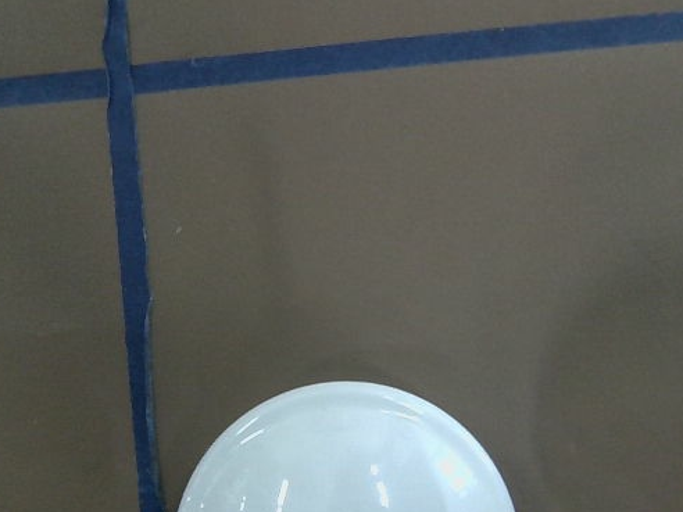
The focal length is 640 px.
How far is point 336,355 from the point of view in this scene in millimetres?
214

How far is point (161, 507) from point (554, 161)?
17.5 centimetres

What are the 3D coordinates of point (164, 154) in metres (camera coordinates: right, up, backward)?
(-0.059, 0.034, -0.218)

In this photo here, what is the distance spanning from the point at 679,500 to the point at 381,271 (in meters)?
0.124

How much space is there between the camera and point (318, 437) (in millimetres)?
195

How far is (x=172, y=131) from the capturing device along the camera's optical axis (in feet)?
0.716

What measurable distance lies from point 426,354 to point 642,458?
0.259 ft

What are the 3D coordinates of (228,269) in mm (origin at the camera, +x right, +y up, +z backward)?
(-38, -5, -216)

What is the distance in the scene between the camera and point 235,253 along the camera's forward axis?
0.708ft

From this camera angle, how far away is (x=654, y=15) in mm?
218

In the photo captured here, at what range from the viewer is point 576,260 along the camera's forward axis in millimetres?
214

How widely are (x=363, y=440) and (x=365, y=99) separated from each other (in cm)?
11.1

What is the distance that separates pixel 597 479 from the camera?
21.0 centimetres

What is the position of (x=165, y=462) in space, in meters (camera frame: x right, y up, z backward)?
(-0.059, -0.069, -0.212)

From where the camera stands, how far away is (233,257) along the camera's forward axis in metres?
0.216

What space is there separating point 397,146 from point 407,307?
0.176 feet

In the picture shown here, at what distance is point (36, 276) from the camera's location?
0.216m

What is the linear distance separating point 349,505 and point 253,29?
157 mm
